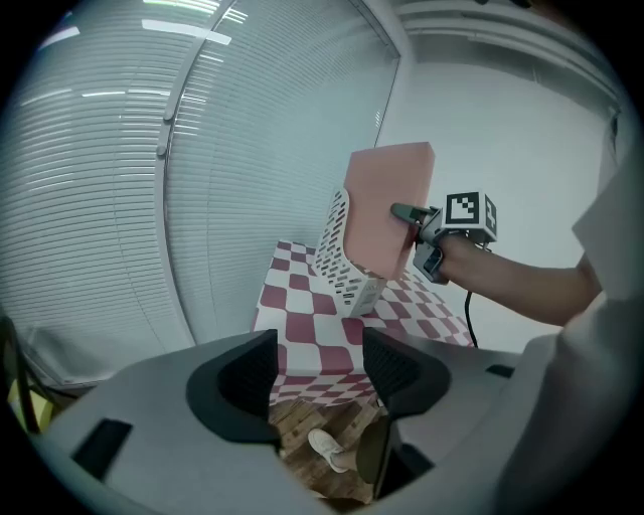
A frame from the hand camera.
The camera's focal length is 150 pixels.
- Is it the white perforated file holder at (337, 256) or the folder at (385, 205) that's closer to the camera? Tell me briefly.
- Pretty sure it's the folder.
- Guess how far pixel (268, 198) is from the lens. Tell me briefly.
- It's about 63.1 centimeters away.
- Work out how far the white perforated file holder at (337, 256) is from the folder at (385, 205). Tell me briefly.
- Estimated: 19.3 centimeters.
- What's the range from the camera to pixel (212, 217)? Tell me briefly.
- 50.5 centimeters or so.
